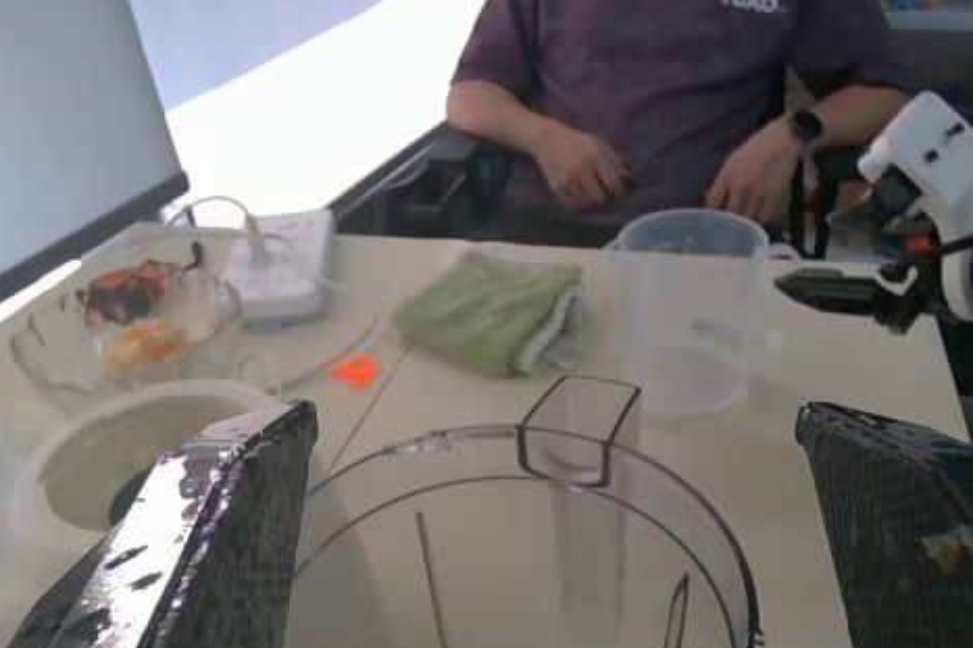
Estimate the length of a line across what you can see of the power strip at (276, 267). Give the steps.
Real size ≈ 9.0 cm
Edges: (226, 267), (330, 267)
Size in pixels = 330 - 226 = 104 px
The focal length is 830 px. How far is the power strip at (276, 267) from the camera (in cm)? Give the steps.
Distance from the camera = focal length * real size / size in pixels = 830 * 9.0 / 104 = 71.8 cm
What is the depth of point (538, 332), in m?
0.612
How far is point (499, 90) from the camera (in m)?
1.181
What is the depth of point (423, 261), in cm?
77.3
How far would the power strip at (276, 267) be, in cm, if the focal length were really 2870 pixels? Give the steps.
Distance from the camera = focal length * real size / size in pixels = 2870 * 9.0 / 104 = 248.4 cm
